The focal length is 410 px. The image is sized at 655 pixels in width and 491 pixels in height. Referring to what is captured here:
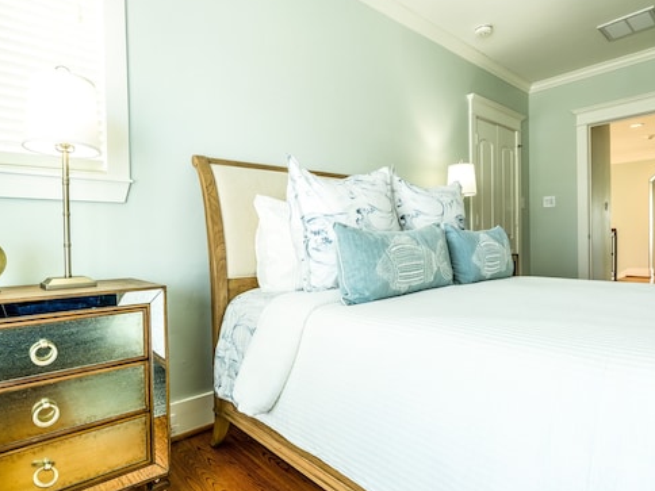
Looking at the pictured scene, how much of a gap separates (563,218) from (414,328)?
3.97 meters

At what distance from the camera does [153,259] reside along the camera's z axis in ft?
5.65

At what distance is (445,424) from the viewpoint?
84 centimetres

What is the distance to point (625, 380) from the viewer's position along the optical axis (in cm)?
68

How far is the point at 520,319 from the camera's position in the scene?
40.2 inches

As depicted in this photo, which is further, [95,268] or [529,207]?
[529,207]

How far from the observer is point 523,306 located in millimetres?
1234

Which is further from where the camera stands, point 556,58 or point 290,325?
point 556,58

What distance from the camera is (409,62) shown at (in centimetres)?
300

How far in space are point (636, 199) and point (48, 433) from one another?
11.2 meters

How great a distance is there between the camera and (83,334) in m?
1.10

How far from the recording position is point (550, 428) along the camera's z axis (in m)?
0.71

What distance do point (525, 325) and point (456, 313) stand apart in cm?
19

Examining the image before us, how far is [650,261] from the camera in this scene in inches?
358

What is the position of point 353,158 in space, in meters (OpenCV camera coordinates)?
(0.16, -0.55, 2.61)

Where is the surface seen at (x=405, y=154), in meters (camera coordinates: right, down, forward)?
(0.56, -0.66, 2.99)

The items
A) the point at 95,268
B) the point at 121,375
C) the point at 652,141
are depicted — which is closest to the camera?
the point at 121,375

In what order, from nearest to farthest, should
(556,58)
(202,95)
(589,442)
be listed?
(589,442)
(202,95)
(556,58)

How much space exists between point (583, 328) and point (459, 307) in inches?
13.4

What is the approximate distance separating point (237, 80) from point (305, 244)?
1.02 m

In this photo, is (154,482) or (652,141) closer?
(154,482)

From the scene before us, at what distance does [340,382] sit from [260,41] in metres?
1.80

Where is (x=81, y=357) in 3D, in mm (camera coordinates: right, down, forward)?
(-686, 313, 1103)
